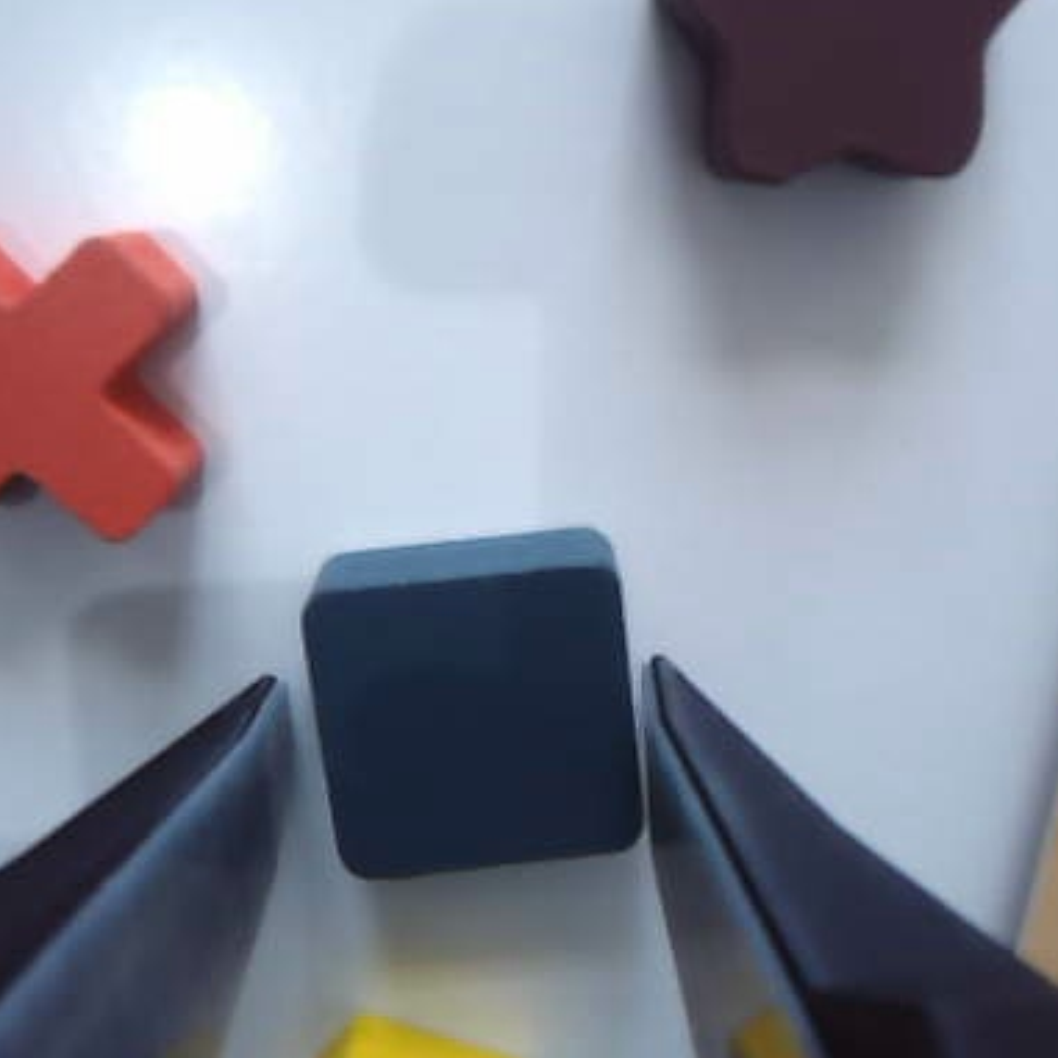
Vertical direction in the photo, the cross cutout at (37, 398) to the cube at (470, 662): down.
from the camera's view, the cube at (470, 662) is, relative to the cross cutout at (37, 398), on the right.
